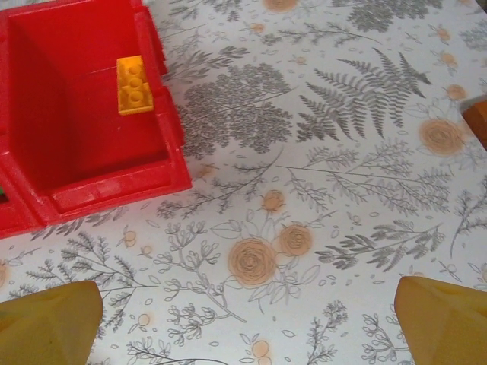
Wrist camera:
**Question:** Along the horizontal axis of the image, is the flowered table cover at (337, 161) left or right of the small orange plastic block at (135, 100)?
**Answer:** Right

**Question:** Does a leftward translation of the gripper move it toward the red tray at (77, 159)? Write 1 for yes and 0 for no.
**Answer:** 1

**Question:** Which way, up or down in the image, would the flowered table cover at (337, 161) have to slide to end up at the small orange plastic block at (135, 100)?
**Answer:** Up

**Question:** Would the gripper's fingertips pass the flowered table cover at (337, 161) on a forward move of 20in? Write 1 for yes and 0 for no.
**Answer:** 1

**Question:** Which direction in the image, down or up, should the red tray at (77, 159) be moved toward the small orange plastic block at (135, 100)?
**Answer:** Up

